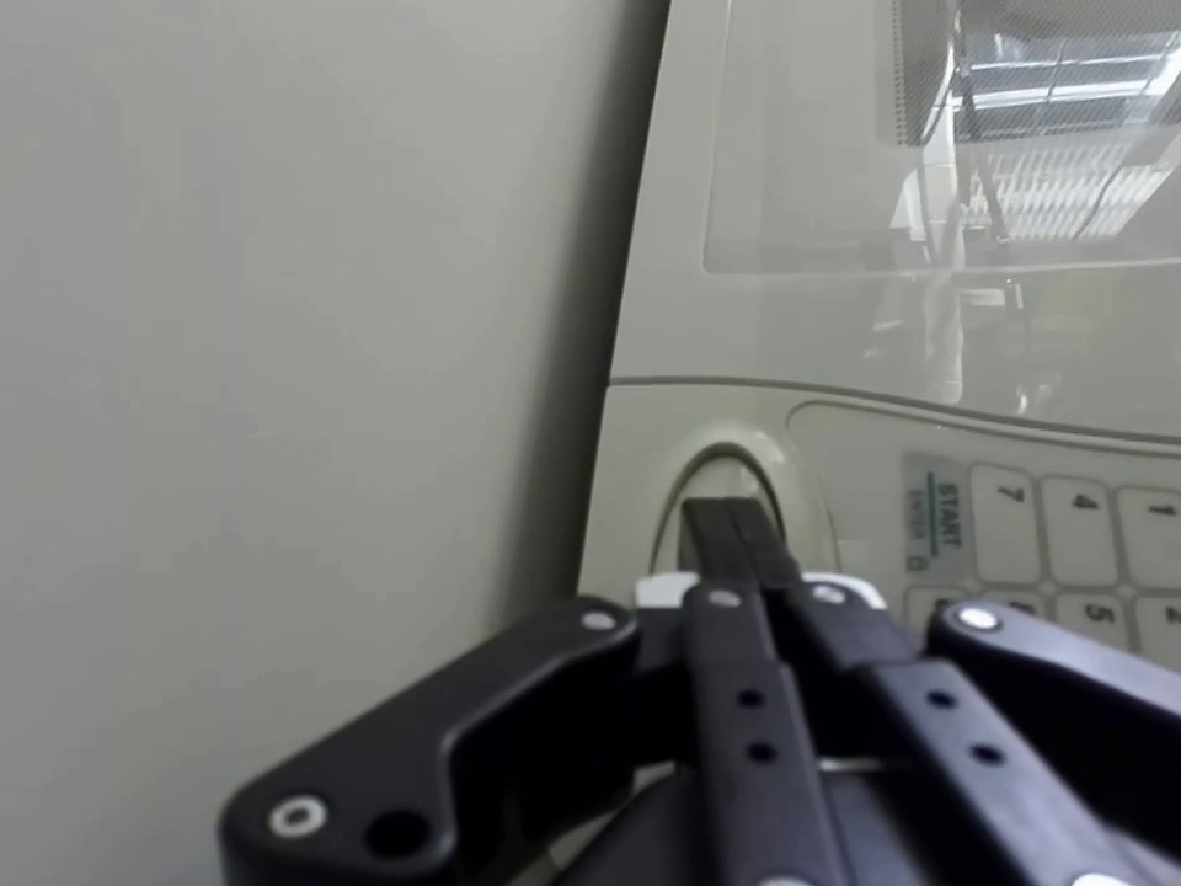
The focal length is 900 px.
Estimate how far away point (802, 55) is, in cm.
24.6
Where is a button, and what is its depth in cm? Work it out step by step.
Location: (1154, 512)
Edges: (1152, 490), (1166, 589)
Span in pixels = √((1166 - 1152)² + (589 - 490)²) = 100 px
Real span ≈ 1.9 cm
Distance from the camera = focal length · real span / span in pixels = 900 · 1.9 / 100 = 17.1 cm
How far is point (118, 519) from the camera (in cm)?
9.1
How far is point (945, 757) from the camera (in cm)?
8.5
